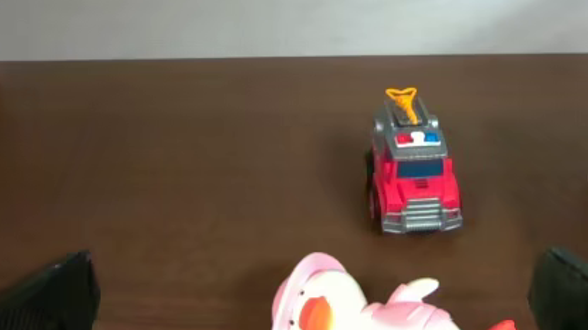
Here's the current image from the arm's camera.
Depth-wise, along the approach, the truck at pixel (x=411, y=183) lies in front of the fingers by 20.0 cm.
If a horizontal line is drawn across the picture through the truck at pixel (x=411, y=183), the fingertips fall below it.
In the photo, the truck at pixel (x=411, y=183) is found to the right of the gripper.
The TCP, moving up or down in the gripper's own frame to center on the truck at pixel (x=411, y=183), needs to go 11.7 cm down.
